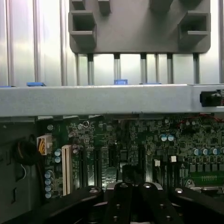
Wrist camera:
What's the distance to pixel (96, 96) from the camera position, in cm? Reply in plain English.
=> The camera is separated from pixel (96, 96) by 10.6 cm.
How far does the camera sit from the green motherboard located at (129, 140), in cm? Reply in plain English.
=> The green motherboard located at (129, 140) lies at roughly 25.5 cm from the camera.
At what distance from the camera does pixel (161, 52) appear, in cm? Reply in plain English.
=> Pixel (161, 52) is at a depth of 27.0 cm.
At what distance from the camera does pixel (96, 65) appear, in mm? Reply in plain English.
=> Along the camera's viewing axis, pixel (96, 65) is 277 mm out.
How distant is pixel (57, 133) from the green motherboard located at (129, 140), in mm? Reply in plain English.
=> Taking depth into account, the green motherboard located at (129, 140) and pixel (57, 133) are 99 mm apart.
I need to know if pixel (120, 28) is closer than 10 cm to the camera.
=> No.
